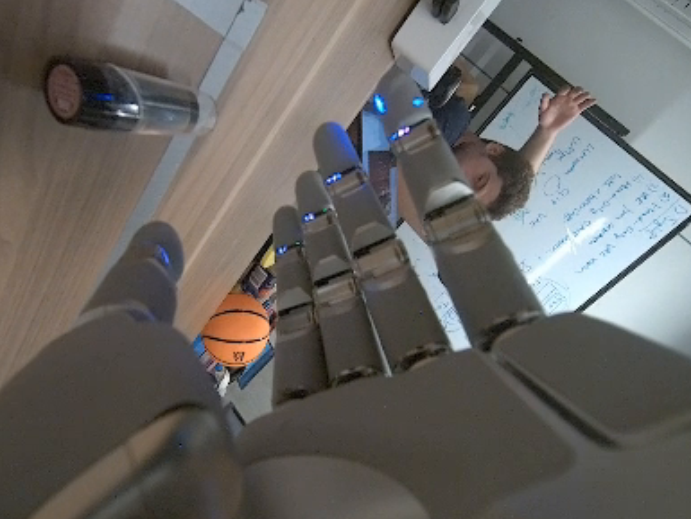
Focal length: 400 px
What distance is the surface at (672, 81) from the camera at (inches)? Approximately 75.7 inches
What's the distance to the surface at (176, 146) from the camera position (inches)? Approximately 7.7 inches
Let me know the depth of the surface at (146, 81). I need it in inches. Approximately 5.3 inches
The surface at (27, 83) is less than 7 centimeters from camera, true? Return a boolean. False
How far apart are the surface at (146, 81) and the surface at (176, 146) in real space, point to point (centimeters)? Approximately 6.5 centimeters
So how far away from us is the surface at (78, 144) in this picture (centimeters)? Approximately 14.1 centimeters
